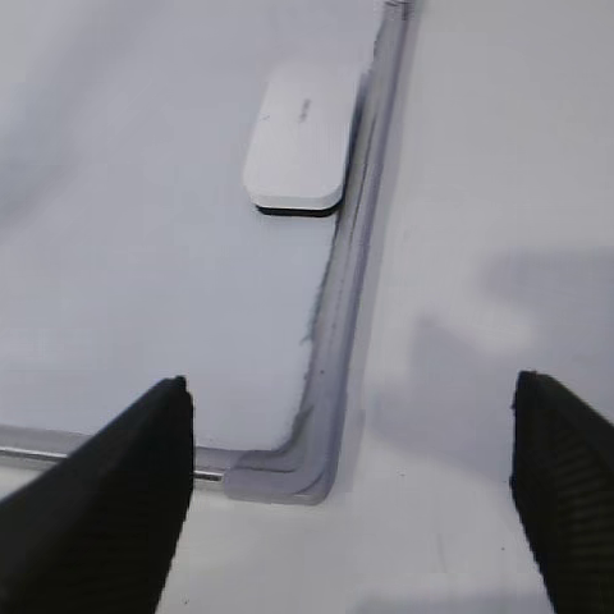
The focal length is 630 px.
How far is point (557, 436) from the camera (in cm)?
9.8
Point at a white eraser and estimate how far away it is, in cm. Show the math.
Location: (294, 173)
Endpoints: (253, 130), (348, 144)
Size in the image = √((348 - 253)² + (144 - 130)²) = 96 px
Real size ≈ 6.5 cm
Depth = focal length · real size / size in the image = 630 · 6.5 / 96 = 42.7 cm
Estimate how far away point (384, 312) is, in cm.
37.1
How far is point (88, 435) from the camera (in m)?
0.326
